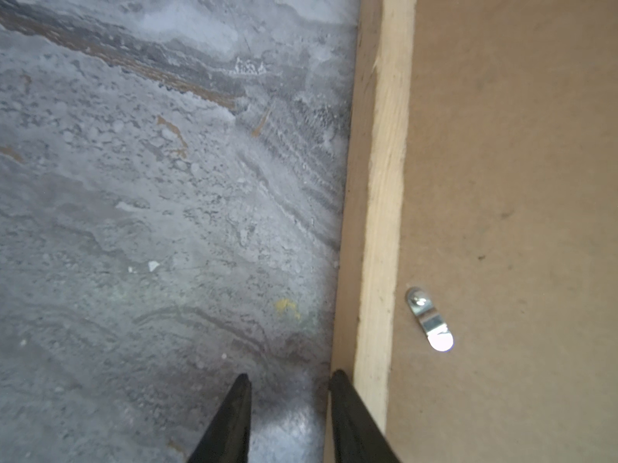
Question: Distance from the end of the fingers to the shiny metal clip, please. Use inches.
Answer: My estimate: 2.8 inches.

